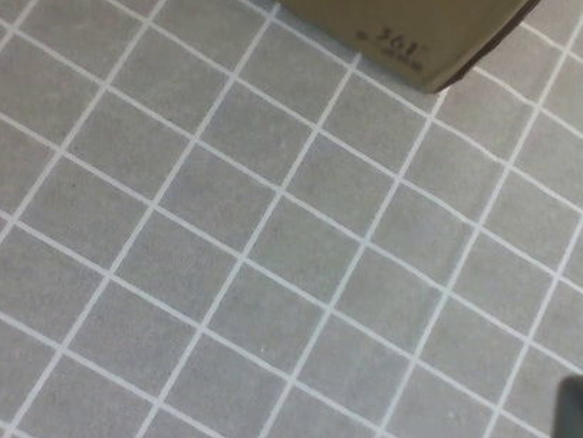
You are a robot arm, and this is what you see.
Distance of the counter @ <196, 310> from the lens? 394 millimeters
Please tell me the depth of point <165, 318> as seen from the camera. 389 millimeters
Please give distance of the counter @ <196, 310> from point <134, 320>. 28 millimeters
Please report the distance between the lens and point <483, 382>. 420 millimeters
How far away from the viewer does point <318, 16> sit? 437 millimeters
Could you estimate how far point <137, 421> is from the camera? 373 millimeters
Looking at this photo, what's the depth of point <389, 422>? 402 millimeters
